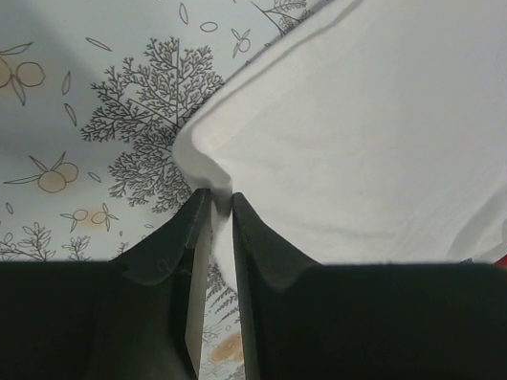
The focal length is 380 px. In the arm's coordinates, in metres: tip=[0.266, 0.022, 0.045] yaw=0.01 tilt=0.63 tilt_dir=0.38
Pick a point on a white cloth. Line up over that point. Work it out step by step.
White cloth: pixel (375, 136)
Where the gripper would land: (181, 159)
Gap right in the picture ≈ 0.145 m
Gap up in the picture ≈ -0.042 m (as if seen from straight overhead; perspective puts the point's pixel above the landing spot)
Picture right, in the arm's axes = (cos(yaw), sin(yaw)) = (cos(0.01), sin(0.01)) = (1.000, 0.010)
Picture up, in the arm's axes = (-sin(yaw), cos(yaw)) = (-0.010, 1.000)
Move = gap right * picture right + gap up * picture up = 0.145 * (1.000, 0.010) + (-0.042) * (-0.010, 1.000) = (0.145, -0.041) m
Target = tip + move = (0.266, 0.022) + (0.145, -0.041) = (0.411, -0.019) m
Length of the move = sqrt(0.145^2 + (-0.041)^2) = 0.151 m
Lined up before moving (within 0.02 m)? 0.151 >= 0.02, so no
